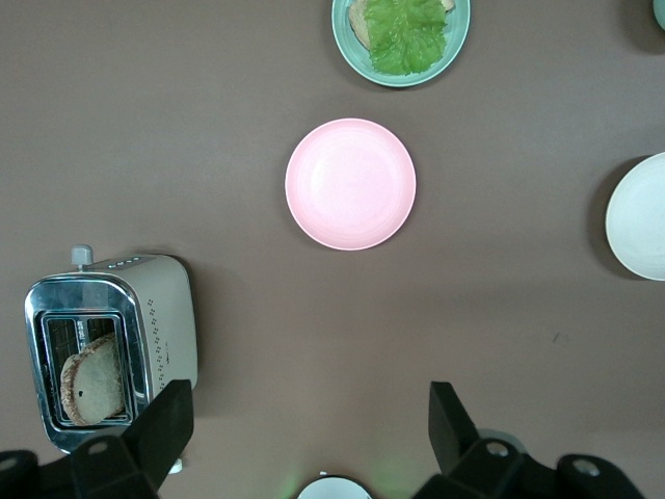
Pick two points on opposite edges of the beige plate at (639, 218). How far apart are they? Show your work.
Physical span ≈ 16.0 cm
Edges: (634, 166), (634, 272)
Span in the image = 272 - 166 = 106 px
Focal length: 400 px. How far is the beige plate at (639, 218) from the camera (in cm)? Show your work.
Depth = focal length · physical span / span in the image = 400 · 16.0 / 106 = 60.4 cm
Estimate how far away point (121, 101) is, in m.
0.631
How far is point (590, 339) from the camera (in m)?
0.663
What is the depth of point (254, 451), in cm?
71.9
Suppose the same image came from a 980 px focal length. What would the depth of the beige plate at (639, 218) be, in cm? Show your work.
Depth = focal length · physical span / span in the image = 980 · 16.0 / 106 = 147.9 cm
